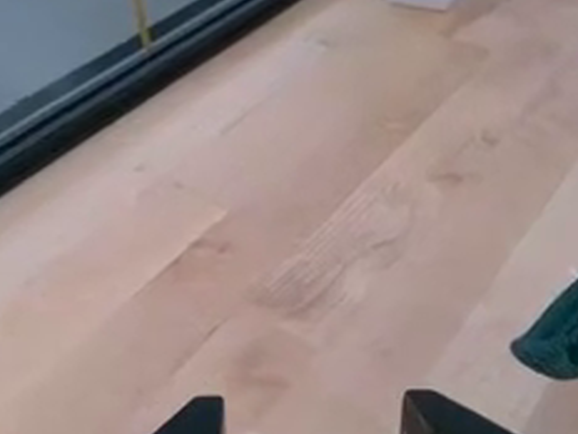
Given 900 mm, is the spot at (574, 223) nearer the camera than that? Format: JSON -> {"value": true}
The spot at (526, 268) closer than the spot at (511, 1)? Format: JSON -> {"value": true}
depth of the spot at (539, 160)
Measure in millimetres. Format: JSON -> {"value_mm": 506}
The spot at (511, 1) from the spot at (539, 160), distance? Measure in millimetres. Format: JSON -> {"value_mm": 220}
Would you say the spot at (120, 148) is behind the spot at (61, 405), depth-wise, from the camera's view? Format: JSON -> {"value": true}
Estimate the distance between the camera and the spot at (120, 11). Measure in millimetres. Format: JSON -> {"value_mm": 2647}
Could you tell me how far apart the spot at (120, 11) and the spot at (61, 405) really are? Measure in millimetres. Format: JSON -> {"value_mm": 2464}
